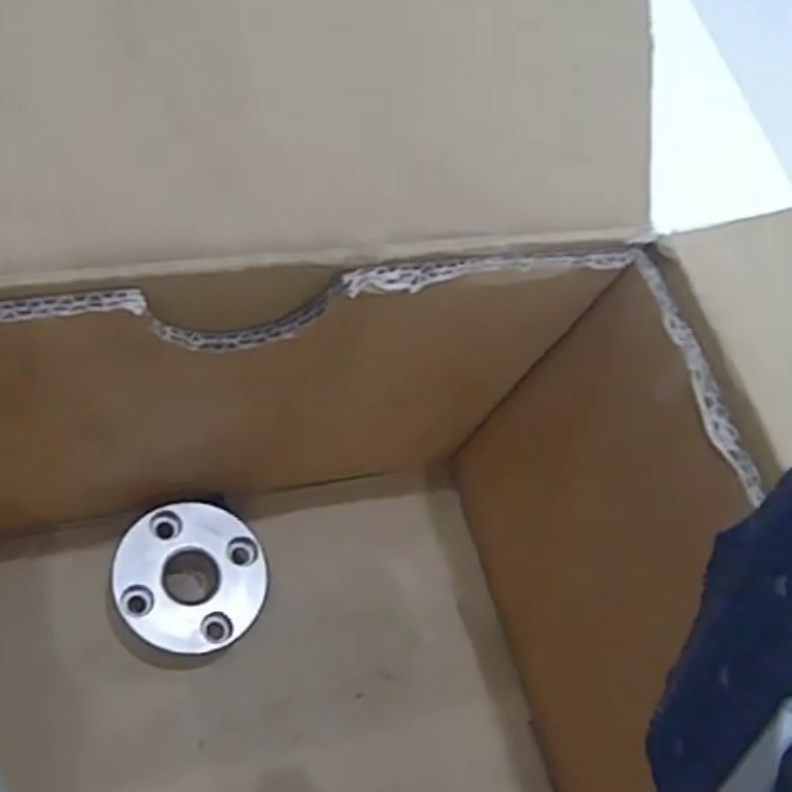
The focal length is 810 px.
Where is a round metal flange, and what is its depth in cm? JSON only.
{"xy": [187, 580], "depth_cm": 31.3}
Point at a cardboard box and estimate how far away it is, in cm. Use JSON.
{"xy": [164, 98], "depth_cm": 18.2}
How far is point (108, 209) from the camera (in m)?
0.179
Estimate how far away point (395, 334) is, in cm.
22.6
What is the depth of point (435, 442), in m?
0.327
